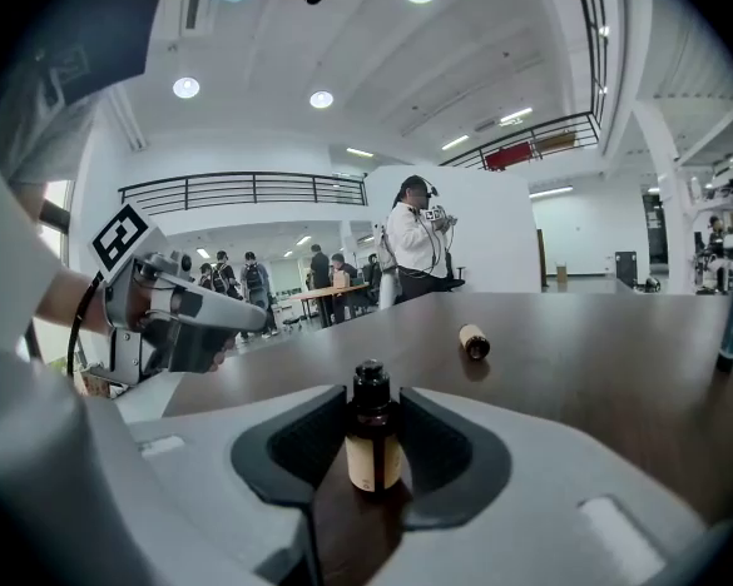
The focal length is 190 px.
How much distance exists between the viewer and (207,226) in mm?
3058

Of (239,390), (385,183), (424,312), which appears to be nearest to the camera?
(239,390)

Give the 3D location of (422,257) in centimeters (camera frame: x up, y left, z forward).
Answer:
(23.1, -36.3, 117.8)

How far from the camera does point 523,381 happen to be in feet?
0.490

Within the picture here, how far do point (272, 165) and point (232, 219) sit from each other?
5.869 ft

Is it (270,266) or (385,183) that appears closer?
(385,183)

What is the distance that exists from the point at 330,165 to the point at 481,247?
455.8cm

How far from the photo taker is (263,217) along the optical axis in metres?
3.663

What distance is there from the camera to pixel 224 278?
2.907 m

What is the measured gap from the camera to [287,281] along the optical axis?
7026mm

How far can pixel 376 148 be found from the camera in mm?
5534

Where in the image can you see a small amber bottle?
(372,438)

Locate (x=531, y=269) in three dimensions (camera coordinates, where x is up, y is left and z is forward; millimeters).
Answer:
(384, -2693, 2469)

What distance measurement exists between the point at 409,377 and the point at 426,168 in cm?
433.7

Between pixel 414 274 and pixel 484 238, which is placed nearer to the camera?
pixel 414 274

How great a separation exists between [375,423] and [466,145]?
9.089 meters

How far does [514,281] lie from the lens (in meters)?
2.715

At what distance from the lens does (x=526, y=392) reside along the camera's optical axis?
0.133m
